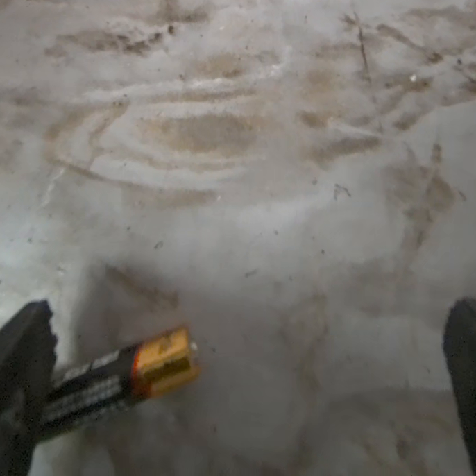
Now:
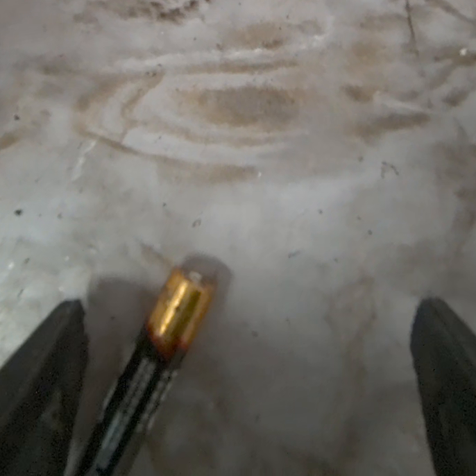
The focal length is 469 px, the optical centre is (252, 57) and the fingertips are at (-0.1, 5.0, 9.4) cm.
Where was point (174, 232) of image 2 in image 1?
[137, 254]
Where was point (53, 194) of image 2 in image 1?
[24, 220]
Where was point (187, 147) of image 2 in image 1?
[150, 173]
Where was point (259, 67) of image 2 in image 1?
[219, 96]
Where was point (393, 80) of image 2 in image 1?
[346, 106]
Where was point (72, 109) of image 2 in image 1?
[42, 138]
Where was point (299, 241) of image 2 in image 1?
[255, 260]
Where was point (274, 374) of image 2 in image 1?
[231, 387]
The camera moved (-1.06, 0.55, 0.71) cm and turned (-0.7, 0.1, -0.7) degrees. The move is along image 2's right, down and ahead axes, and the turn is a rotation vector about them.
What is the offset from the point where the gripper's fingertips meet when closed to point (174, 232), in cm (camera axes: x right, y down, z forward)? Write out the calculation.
Match in image 1: (137, 254)
Lens distortion: small
With the camera's turn undone = (137, 254) rotated by (0.7, -0.1, 0.7) degrees = (134, 246)
Shift in x = 134 - 174 = -40 px
Pixels from centre = 134 - 252 = -118 px
Depth = (focal length * move right - pixels from centre * move ahead) / shift = (469 * (-1.06) - (-118) * 0.71) / (-40) = (-497.14 - (-83.78)) / (-40) = -413.36 / (-40) = 10.3 cm
Right of the camera: about -1.7 cm
Down from the camera: about 3.6 cm
From the fingertips = (right, down, depth) - fingertips = (-1.7, 3.6, 10.3) - (-0.1, 5.0, 9.4) = (-1.6, -1.4, 0.9) cm
Would closing now pinch that exact spot? maybe
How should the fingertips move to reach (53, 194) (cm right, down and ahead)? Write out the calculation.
Match in image 1: (24, 220)
Lens distortion: small
With the camera's turn undone = (24, 220) rotated by (0.7, -0.1, 0.7) degrees = (22, 211)
Shift in x = 22 - 53 = -31 px
Pixels from centre = 22 - 252 = -230 px
Depth = (focal length * move right - pixels from centre * move ahead) / shift = (469 * (-1.06) - (-230) * 0.71) / (-31) = (-497.14 - (-163.3)) / (-31) = -333.84 / (-31) = 10.8 cm
Right of the camera: about -4.6 cm
Down from the camera: about 3.0 cm
From the fingertips = (right, down, depth) - fingertips = (-4.6, 3.0, 10.8) - (-0.1, 5.0, 9.4) = (-4.5, -2.0, 1.4) cm
Would closing now pinch that exact spot? no
